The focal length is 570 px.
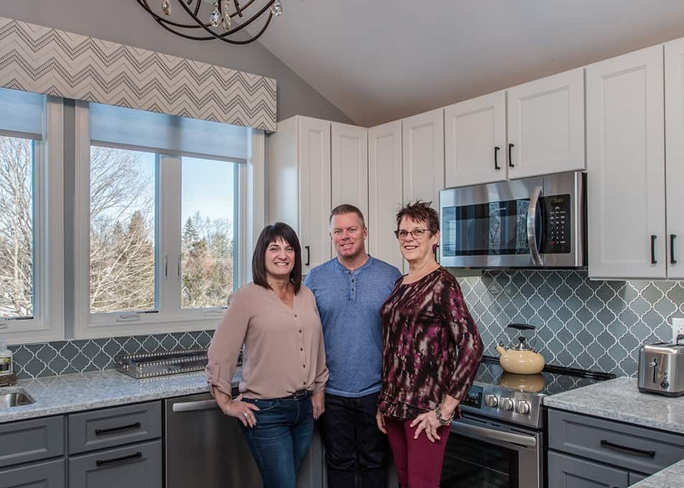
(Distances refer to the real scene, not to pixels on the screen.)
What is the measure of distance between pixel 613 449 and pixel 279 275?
52.1 inches

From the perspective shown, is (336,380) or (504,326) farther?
(504,326)

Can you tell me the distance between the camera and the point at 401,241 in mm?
2086

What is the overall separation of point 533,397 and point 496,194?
0.92 meters

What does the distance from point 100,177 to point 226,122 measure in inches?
28.5

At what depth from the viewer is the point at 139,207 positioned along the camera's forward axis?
3076mm

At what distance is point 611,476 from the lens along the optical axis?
6.40ft

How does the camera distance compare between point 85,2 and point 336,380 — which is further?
point 85,2

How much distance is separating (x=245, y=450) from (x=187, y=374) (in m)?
0.44

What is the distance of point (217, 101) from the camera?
314 cm

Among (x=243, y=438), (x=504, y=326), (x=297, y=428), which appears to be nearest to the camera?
(x=297, y=428)

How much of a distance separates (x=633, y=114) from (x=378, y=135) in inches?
56.1

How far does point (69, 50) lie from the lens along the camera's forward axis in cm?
268

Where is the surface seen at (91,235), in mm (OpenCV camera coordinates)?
(-1264, -45, 2898)

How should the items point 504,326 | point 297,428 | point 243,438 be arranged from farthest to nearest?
point 504,326, point 243,438, point 297,428

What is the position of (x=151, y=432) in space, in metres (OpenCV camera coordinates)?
(-0.77, 0.76, 2.32)

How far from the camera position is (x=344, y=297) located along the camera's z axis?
2258mm

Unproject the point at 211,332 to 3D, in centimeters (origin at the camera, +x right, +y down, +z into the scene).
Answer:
(-73, 50, 322)

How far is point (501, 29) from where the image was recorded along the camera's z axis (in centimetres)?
265

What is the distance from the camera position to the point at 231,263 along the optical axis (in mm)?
3396

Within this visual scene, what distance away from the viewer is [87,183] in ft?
9.18

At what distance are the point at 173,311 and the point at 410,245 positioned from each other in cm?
163

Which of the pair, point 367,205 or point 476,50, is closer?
point 476,50
